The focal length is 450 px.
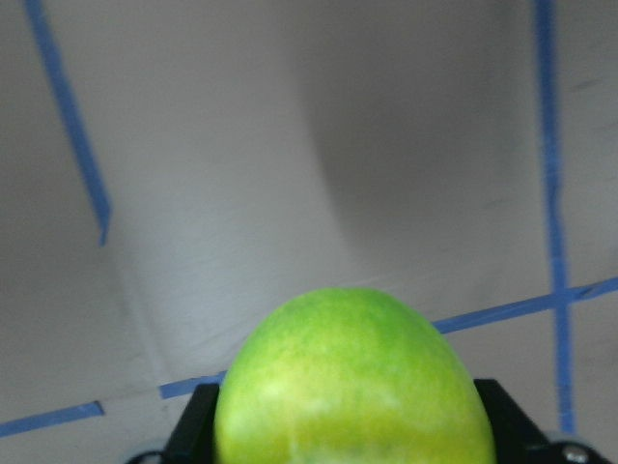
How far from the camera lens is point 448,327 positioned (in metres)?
0.274

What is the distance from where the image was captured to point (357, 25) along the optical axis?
0.224m

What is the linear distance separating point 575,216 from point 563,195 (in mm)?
15

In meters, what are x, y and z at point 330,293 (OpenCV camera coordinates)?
(0.007, 0.022, 0.162)

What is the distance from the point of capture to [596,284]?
269 mm

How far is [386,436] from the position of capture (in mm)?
125

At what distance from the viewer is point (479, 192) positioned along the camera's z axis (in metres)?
0.250

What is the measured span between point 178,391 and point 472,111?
0.239m

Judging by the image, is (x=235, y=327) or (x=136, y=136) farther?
(x=235, y=327)

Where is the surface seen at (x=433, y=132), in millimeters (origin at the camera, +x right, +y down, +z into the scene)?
(65, -53, 240)

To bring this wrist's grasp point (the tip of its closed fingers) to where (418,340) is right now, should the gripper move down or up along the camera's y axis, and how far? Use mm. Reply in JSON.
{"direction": "up", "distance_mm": 24}

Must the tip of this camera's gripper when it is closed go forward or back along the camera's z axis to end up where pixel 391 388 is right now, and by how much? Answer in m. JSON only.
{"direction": "back", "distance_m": 0.034}

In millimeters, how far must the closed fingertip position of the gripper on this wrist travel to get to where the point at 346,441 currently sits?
32

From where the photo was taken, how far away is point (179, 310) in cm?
26.5

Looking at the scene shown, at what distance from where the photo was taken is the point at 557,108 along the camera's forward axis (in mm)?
238

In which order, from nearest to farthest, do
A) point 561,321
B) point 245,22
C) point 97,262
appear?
point 245,22
point 97,262
point 561,321

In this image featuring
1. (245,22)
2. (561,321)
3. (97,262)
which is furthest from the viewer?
(561,321)

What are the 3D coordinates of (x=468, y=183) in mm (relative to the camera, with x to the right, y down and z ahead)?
(87, -27, 249)

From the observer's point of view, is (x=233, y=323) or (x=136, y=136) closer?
(x=136, y=136)

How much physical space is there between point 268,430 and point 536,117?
209 millimetres

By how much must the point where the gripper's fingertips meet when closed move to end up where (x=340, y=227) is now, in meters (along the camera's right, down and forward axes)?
(0.005, -0.060, 0.093)

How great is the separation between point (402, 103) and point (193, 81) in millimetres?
108

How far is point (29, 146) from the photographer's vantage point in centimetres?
23.5

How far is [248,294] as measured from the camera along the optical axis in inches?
10.37

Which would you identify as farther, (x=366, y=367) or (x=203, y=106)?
(x=203, y=106)

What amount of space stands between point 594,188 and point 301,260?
0.557 ft

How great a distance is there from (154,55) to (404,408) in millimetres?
199
